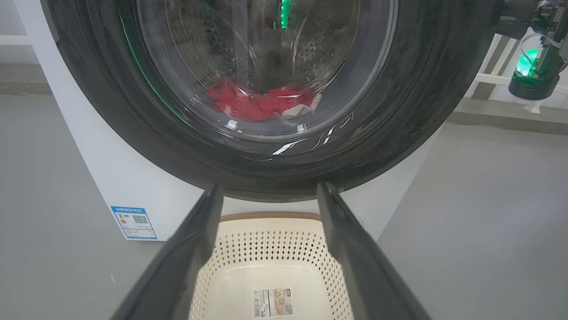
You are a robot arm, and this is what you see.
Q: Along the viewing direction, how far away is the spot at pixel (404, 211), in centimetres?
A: 65.7 cm
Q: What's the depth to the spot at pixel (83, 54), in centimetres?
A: 23.0 cm
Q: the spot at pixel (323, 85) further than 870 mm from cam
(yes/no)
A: No
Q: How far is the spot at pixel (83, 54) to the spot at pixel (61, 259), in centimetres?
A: 48.1 cm
